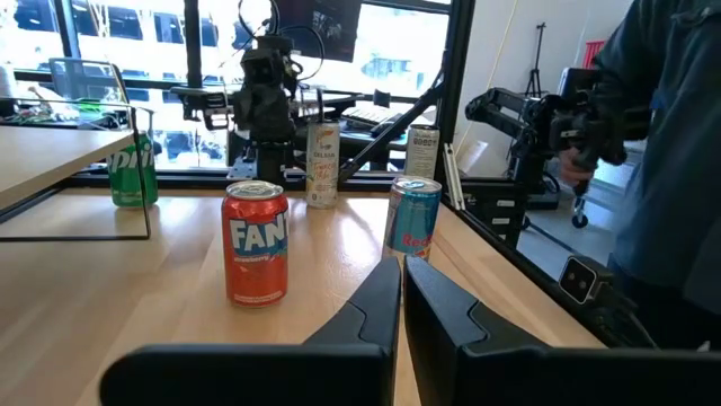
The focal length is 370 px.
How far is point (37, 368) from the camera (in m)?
0.284
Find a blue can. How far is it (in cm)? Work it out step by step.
Location: (414, 203)
Edge pixels: (388, 216), (434, 224)
Span in pixels = √((434 − 388)² + (224 − 216)²) = 47 px
Physical span ≈ 4.9 cm
Distance = focal length × physical span / span in pixels = 370 × 4.9 / 47 = 38.6 cm
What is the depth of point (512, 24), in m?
2.906
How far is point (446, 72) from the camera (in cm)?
72.1
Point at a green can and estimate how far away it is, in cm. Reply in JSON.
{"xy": [121, 191], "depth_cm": 57.5}
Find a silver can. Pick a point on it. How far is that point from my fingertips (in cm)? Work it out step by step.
Where the fingertips would meet: at (397, 270), depth ≈ 11.0 cm
Silver can: at (424, 134), depth ≈ 65.0 cm
Forward = object depth − fingertip depth = 65.0 − 11.0 = 54.0 cm
Right of the fingertips ≈ 9.7 cm
Down from the fingertips ≈ -14.7 cm
Straight-line distance = √(forward² + right² + down²) = √(54.0² + 9.7² + (-14.7)²) = 56.8 cm
